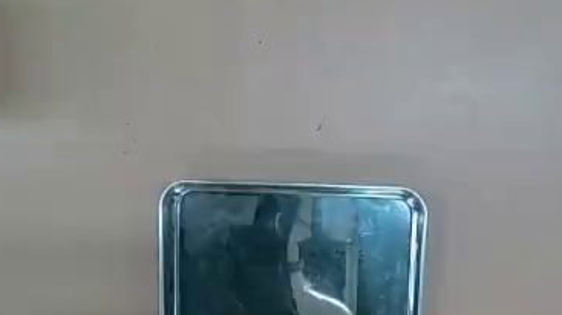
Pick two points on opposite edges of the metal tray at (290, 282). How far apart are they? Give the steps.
Actual size: about 26.7 cm
Edges: (160, 278), (421, 286)
Size in pixels = sqrt((421 - 160)^2 + (286 - 278)^2) = 261 px
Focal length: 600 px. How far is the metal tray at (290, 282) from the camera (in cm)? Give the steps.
Distance = focal length * actual size / size in pixels = 600 * 26.7 / 261 = 61.4 cm
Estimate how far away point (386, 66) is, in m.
0.586
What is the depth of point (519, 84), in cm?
58.8
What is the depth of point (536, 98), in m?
0.590
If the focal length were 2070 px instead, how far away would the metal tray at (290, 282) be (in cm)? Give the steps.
Distance = focal length * actual size / size in pixels = 2070 * 26.7 / 261 = 211.8 cm
